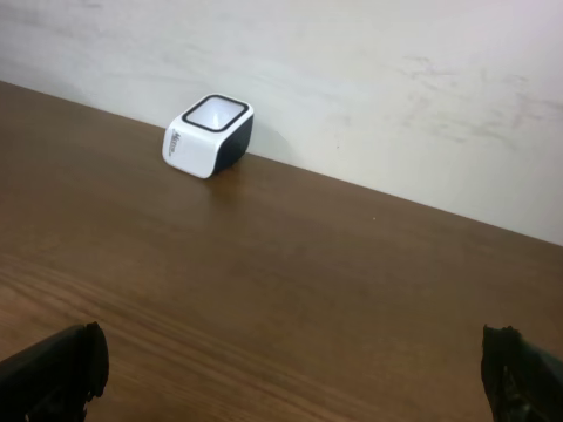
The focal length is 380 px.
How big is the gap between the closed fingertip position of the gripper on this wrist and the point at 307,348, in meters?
0.230

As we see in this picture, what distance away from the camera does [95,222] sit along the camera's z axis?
0.405 meters

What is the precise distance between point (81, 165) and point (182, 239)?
0.684 ft

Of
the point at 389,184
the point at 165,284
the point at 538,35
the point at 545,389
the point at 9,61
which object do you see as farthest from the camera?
the point at 9,61

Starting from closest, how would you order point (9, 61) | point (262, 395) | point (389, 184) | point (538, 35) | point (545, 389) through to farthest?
point (545, 389)
point (262, 395)
point (538, 35)
point (389, 184)
point (9, 61)

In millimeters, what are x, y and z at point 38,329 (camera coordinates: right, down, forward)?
(-179, 87, 279)

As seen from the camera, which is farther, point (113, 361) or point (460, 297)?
point (460, 297)

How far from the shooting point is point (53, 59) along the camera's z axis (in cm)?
68.2

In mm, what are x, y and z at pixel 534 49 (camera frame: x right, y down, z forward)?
(316, -202, 468)

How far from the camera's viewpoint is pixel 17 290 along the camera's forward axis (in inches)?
12.10

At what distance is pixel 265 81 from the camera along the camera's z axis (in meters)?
0.590

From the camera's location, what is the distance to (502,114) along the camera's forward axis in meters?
0.511

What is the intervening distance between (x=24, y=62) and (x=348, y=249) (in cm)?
69.1

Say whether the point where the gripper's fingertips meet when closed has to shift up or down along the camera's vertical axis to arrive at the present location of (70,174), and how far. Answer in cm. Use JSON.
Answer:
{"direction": "up", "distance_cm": 8.1}

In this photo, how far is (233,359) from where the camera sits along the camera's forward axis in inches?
11.35

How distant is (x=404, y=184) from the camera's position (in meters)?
0.598

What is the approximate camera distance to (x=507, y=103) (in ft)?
1.652

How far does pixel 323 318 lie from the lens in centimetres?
34.5

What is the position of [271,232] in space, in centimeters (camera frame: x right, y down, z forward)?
(-1.2, 2.6, 45.2)

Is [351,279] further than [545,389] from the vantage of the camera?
Yes

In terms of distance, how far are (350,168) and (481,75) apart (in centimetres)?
22.2

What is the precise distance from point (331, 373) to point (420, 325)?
0.116 meters

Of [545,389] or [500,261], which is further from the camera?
[500,261]

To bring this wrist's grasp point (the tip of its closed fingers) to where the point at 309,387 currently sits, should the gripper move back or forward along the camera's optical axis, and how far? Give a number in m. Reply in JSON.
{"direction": "forward", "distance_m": 0.184}

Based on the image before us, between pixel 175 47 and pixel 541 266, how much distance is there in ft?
2.054

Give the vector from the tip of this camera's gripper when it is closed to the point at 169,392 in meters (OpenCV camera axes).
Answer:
(-0.076, 0.088, 0.162)

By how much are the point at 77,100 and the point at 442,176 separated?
65.6cm
